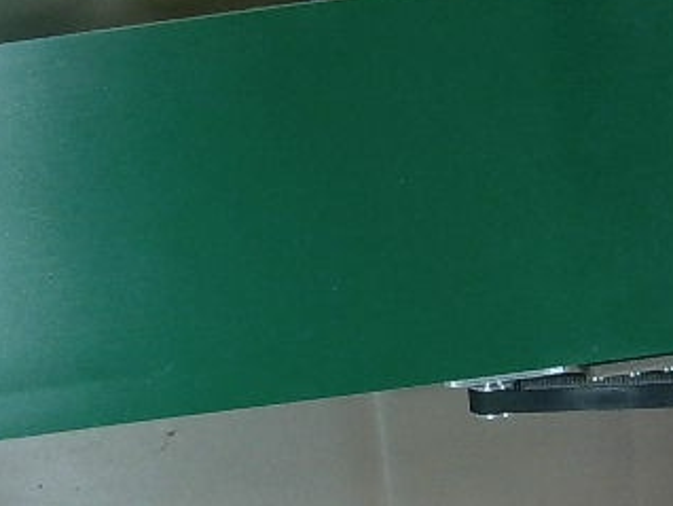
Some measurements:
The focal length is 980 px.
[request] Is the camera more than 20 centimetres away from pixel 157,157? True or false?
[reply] True.
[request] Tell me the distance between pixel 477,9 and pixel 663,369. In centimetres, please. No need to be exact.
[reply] 16 centimetres.
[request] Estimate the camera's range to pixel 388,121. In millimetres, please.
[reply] 365 millimetres.
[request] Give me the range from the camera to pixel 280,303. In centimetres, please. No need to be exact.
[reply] 37 centimetres.
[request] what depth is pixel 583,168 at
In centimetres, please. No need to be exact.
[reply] 37 centimetres.
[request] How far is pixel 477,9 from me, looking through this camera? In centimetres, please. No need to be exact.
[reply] 36 centimetres.
